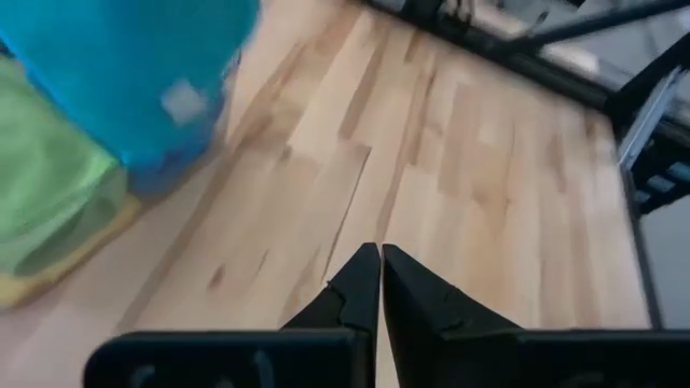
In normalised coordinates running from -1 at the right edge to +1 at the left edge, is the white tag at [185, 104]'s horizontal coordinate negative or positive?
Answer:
Positive
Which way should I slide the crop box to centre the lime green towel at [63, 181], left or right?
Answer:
Left
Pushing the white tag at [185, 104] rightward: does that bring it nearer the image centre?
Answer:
Yes
